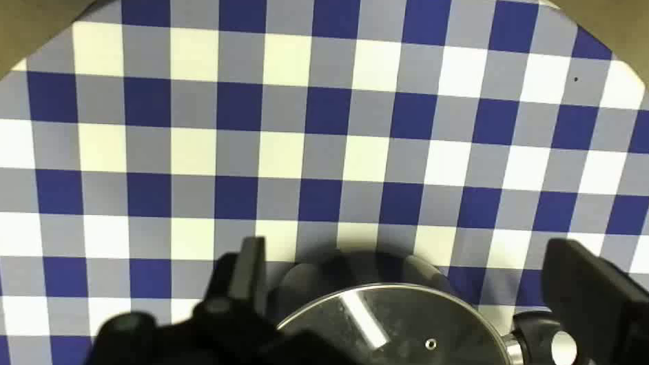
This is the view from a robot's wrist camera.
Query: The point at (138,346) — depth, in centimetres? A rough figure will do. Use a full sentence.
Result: The estimated depth of the point at (138,346) from the camera is 10 centimetres.
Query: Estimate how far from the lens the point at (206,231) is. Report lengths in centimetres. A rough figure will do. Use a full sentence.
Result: In camera coordinates, the point at (206,231) has a depth of 48 centimetres.
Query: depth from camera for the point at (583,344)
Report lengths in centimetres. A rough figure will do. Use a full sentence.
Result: The camera sees the point at (583,344) at a depth of 14 centimetres.
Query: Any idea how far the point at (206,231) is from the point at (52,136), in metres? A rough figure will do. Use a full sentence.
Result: The vector from the point at (206,231) to the point at (52,136) has a length of 0.16 metres.
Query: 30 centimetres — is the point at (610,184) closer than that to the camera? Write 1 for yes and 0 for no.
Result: 0
